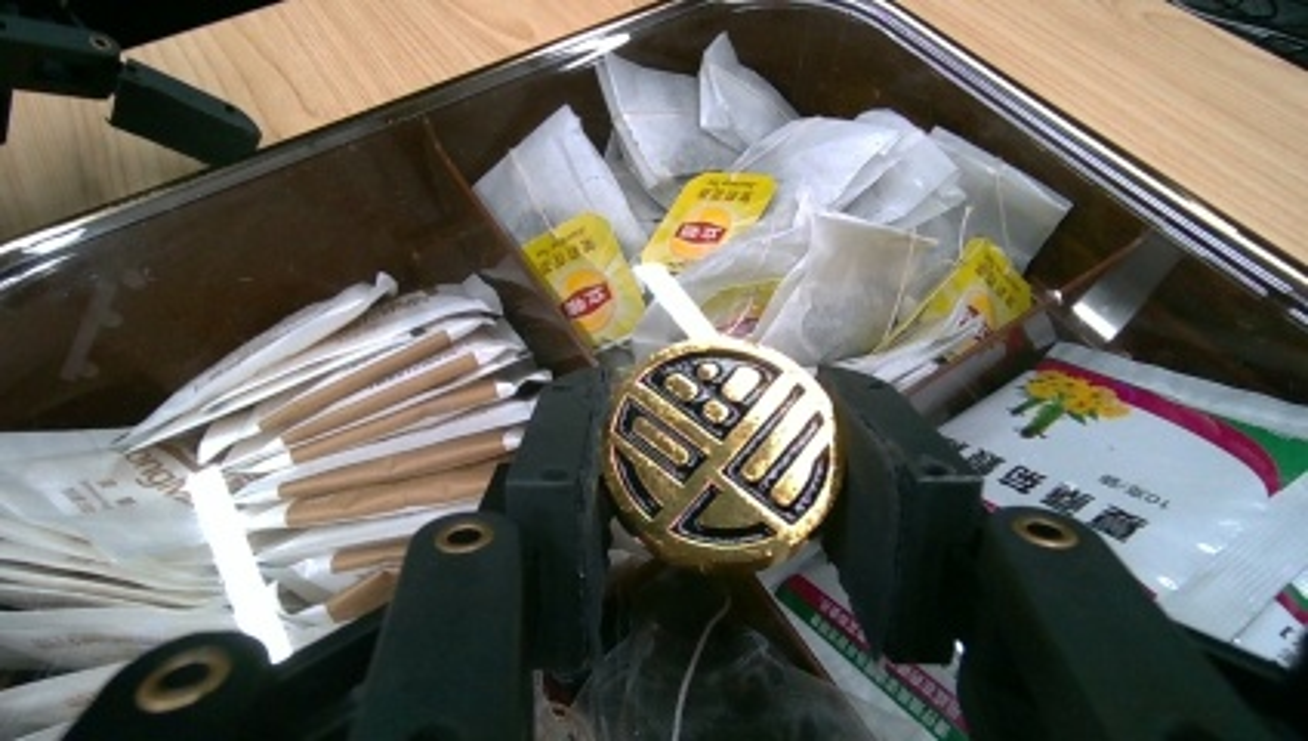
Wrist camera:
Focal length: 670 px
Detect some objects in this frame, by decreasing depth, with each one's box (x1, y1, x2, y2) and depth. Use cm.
1. white tea bag: [697, 34, 799, 151]; 18.8 cm
2. white tea bag: [595, 56, 740, 191]; 18.1 cm
3. white tea bag: [475, 105, 648, 259]; 17.3 cm
4. white tea bag: [932, 127, 1070, 272]; 16.3 cm
5. white tea bag: [731, 117, 898, 232]; 16.2 cm
6. brown white paper packet: [120, 275, 395, 448]; 16.0 cm
7. brown white paper packet: [207, 290, 497, 408]; 15.8 cm
8. white tea bag: [756, 213, 922, 367]; 14.9 cm
9. brown white paper packet: [296, 324, 528, 438]; 14.9 cm
10. white tea bag: [632, 222, 811, 361]; 14.1 cm
11. brown white paper packet: [201, 315, 494, 463]; 14.1 cm
12. brown white paper packet: [284, 370, 549, 466]; 13.9 cm
13. brown white paper packet: [222, 355, 546, 472]; 13.4 cm
14. brown white paper packet: [238, 398, 534, 506]; 12.7 cm
15. brown white paper packet: [244, 460, 503, 531]; 12.4 cm
16. brown white paper packet: [253, 503, 475, 568]; 11.6 cm
17. brown white paper packet: [0, 608, 234, 670]; 10.5 cm

